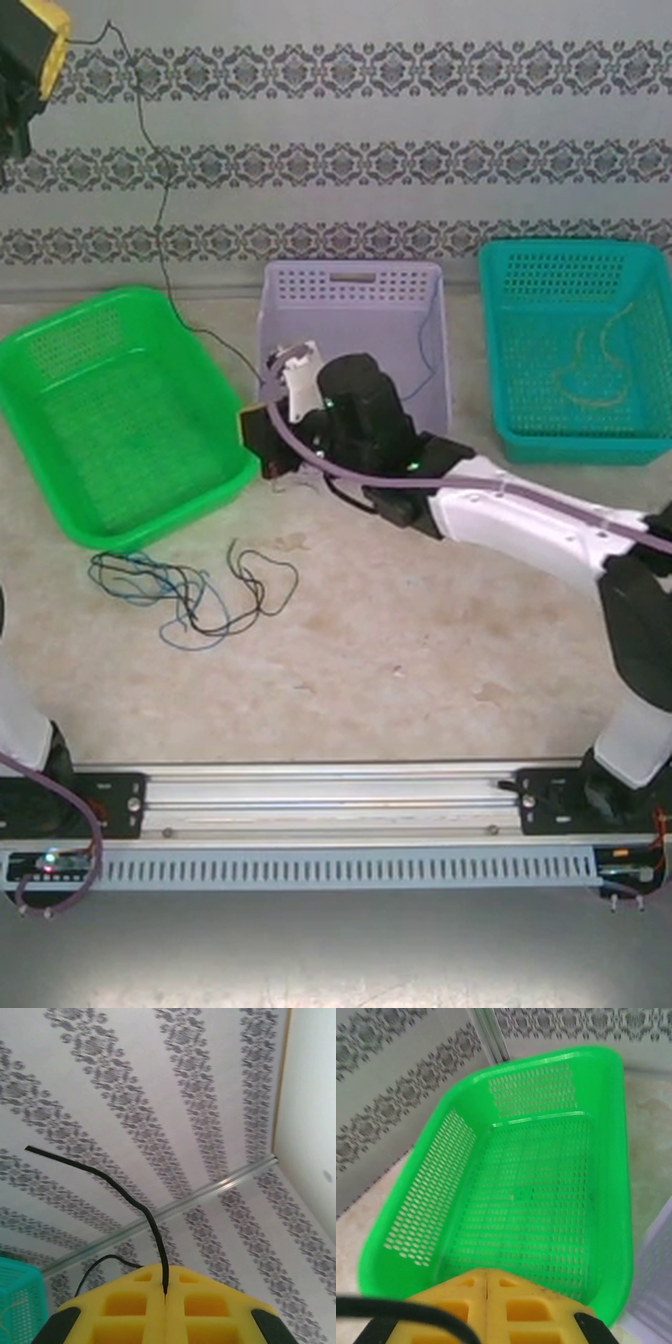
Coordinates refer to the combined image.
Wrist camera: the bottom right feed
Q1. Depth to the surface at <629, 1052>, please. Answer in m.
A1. 0.478 meters

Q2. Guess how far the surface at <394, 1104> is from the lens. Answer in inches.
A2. 22.5 inches

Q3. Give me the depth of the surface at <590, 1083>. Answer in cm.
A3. 40.1 centimeters

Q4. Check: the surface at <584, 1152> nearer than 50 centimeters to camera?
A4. yes

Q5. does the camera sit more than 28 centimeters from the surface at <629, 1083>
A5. yes

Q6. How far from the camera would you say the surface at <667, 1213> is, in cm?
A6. 22.1 centimeters

